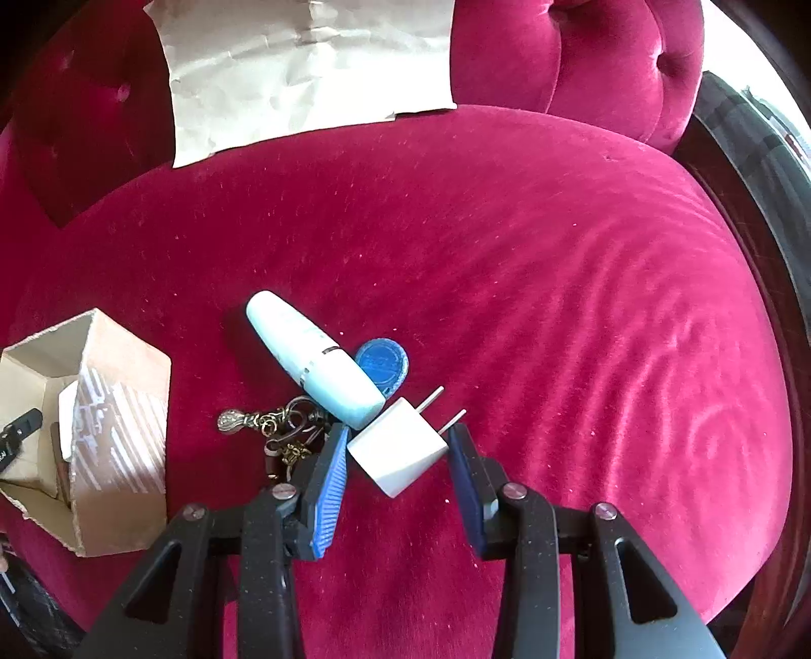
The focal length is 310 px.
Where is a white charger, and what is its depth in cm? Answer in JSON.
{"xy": [398, 449], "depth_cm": 11.4}
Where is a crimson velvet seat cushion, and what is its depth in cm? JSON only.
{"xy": [507, 254], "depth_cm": 17.4}
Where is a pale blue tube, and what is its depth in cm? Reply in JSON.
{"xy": [315, 358], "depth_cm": 13.2}
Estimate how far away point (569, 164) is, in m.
0.21
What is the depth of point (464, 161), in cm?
20.5
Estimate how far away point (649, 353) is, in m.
0.15
